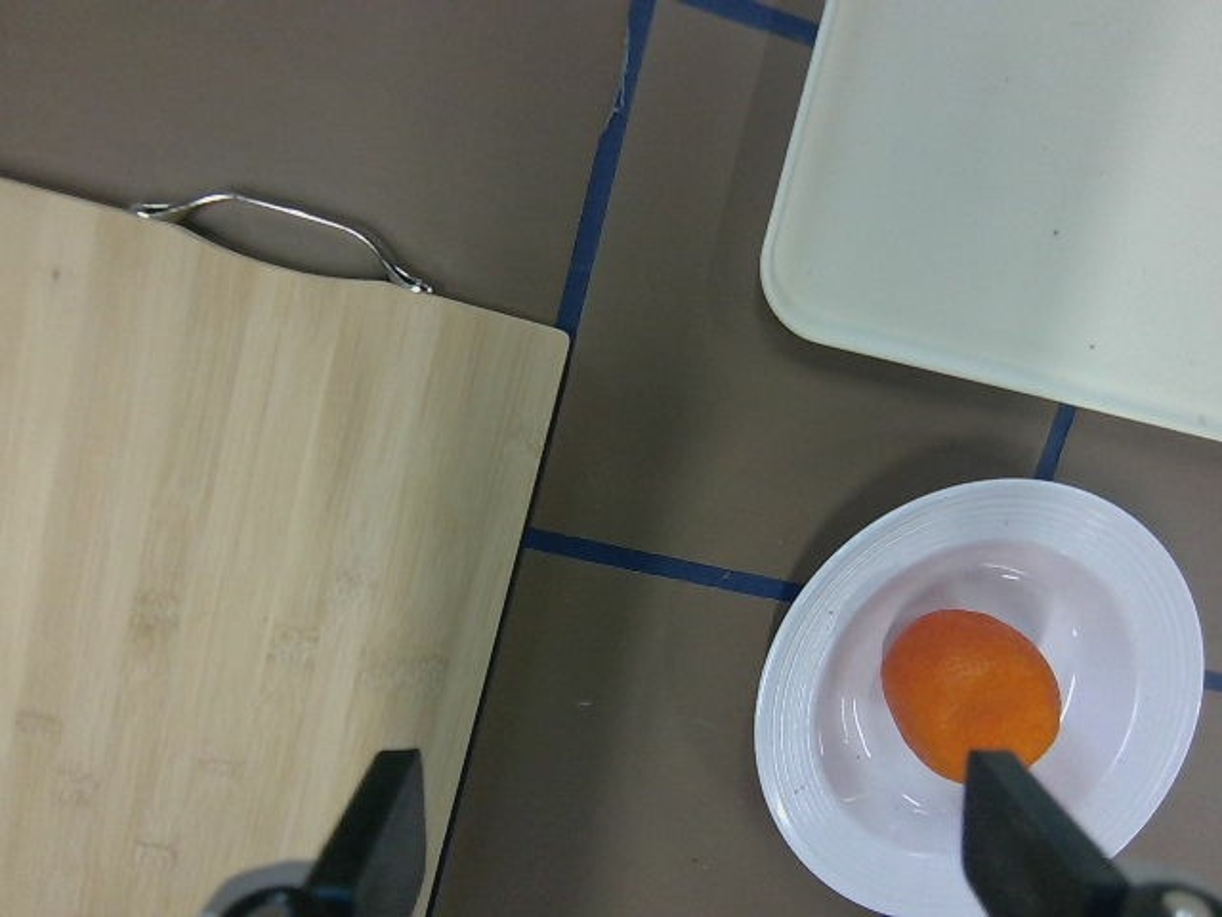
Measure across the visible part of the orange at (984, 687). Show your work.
Physical size ≈ 7.1 cm
Edges: (890, 710), (1050, 672)
Size in pixels = sqrt((1050 - 890)^2 + (710 - 672)^2) = 164 px
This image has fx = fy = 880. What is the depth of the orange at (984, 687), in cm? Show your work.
Distance from the camera = focal length * physical size / size in pixels = 880 * 7.1 / 164 = 38.1 cm
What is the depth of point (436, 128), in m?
0.371
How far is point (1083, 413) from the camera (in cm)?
43.4
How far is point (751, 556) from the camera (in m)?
0.426
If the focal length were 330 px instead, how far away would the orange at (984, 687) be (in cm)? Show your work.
Distance from the camera = focal length * physical size / size in pixels = 330 * 7.1 / 164 = 14.3 cm
